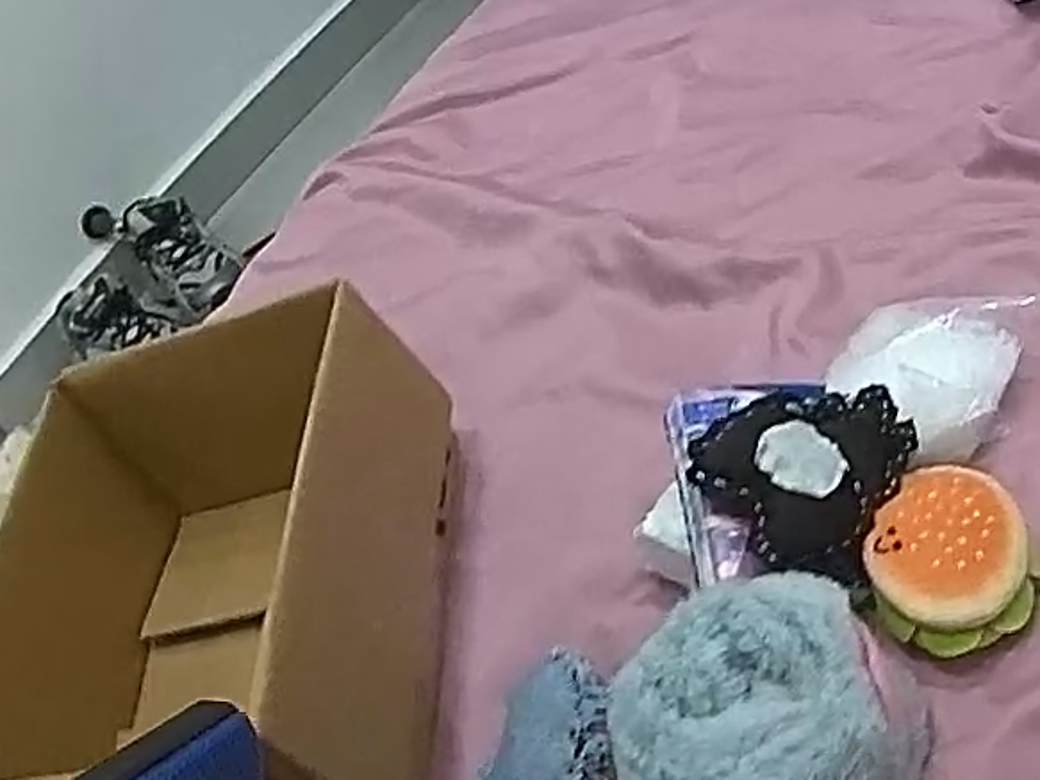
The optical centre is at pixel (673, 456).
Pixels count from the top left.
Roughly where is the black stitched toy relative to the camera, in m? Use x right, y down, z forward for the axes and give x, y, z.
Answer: (0.031, 0.038, 0.383)
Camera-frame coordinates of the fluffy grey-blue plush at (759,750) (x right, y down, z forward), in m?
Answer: (0.019, 0.088, 0.321)
